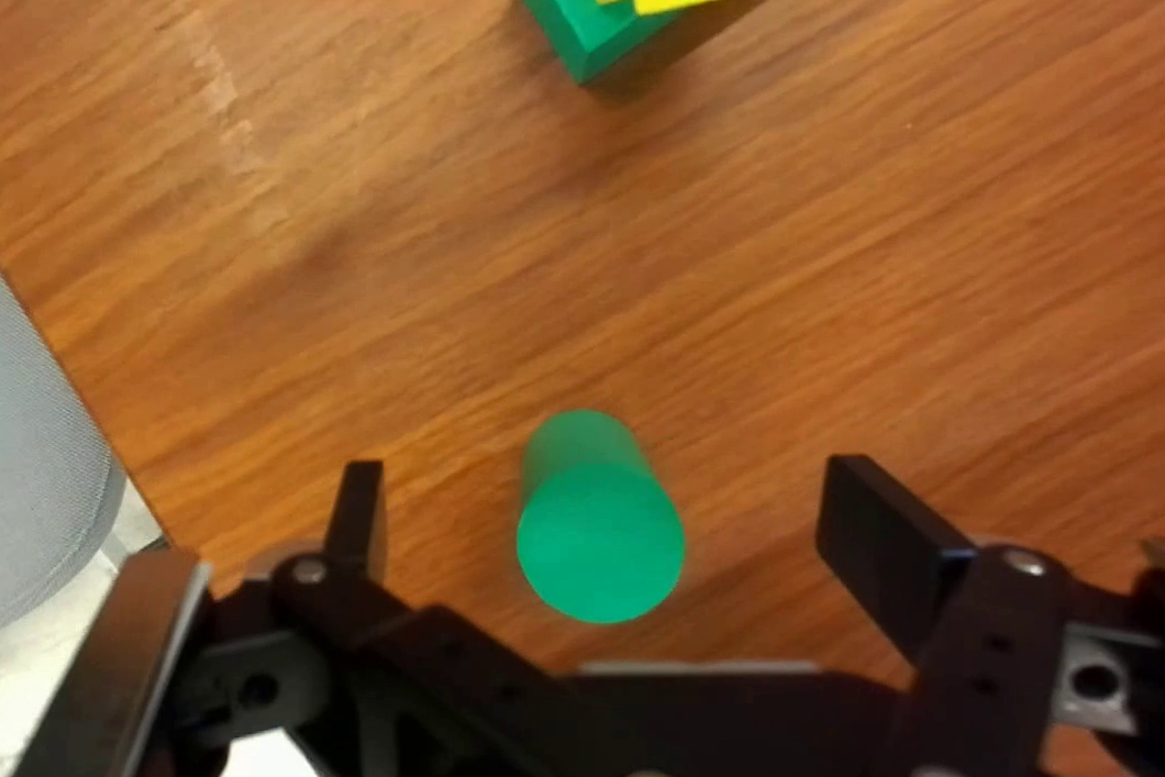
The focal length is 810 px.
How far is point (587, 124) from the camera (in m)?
0.19
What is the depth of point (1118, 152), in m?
0.18
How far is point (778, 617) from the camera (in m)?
0.20
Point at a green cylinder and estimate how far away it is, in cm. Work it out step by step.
Position in the image: (600, 536)
Opposite edges: (520, 561), (657, 480)
Span in the image = √((657 - 520)² + (561 - 480)²) = 159 px
Actual span ≈ 2.7 cm
Distance from the camera = focal length · actual span / span in the image = 810 · 2.7 / 159 = 13.8 cm
